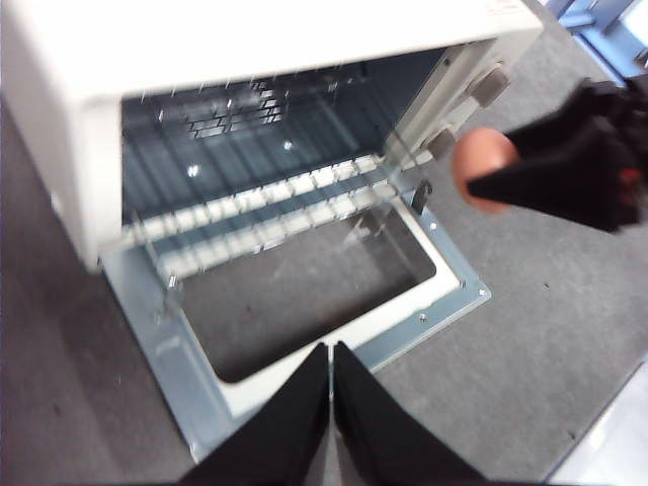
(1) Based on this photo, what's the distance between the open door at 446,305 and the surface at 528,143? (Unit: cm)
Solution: 15.9 centimeters
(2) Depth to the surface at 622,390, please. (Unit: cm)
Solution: 49.5 centimeters
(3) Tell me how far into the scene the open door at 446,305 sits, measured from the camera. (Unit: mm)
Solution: 410 millimeters
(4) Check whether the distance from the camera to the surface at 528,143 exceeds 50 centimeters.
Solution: no
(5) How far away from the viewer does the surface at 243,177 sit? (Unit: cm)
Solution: 43.3 centimeters
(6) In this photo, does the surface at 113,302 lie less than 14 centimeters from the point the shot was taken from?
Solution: no
